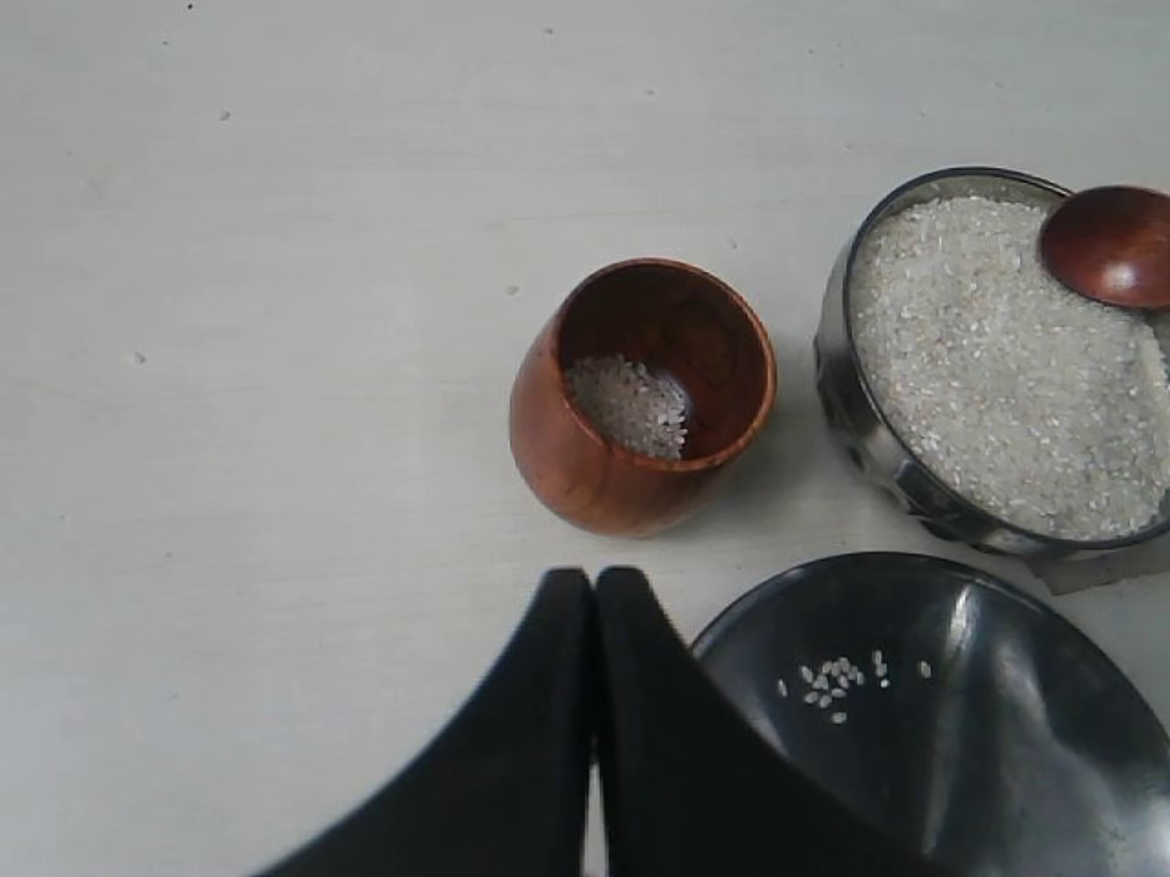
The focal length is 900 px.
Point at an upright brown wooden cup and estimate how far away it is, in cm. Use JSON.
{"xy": [611, 466], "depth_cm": 23.9}
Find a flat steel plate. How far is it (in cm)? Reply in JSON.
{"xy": [986, 770], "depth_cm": 30.2}
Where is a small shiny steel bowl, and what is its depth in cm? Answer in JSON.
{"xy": [845, 428], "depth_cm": 29.5}
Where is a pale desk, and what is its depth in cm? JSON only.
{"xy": [275, 364], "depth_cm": 30.6}
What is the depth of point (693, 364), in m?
0.295
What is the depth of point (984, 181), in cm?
32.6
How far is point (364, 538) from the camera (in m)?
0.290
